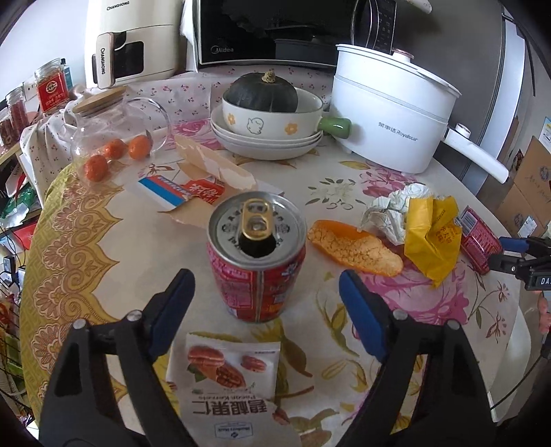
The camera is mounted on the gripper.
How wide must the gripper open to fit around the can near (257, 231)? 1.7 inches.
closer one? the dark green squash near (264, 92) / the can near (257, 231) The can.
